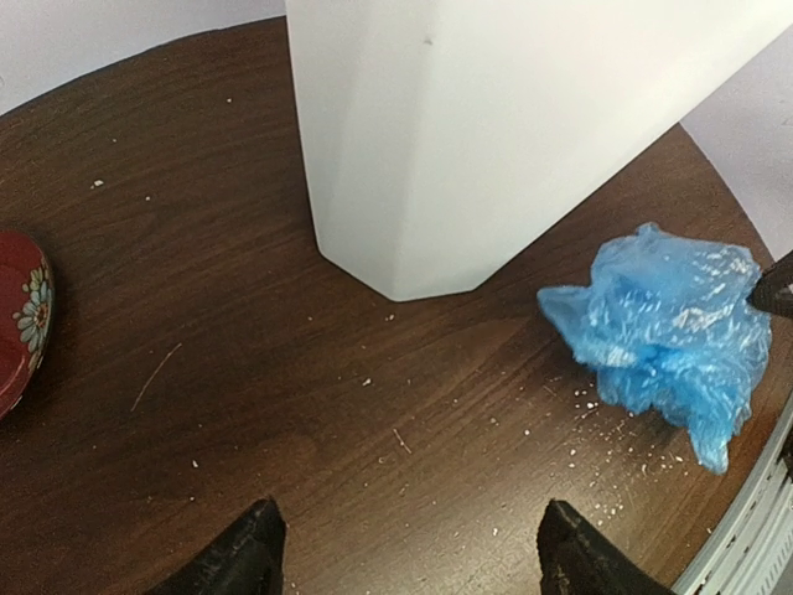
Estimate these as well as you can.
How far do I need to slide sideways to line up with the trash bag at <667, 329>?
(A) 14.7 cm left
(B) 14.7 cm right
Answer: (B) 14.7 cm right
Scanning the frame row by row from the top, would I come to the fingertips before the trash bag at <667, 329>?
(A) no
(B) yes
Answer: (A) no
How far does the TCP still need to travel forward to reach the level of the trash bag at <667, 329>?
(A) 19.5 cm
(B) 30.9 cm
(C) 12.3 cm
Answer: (C) 12.3 cm
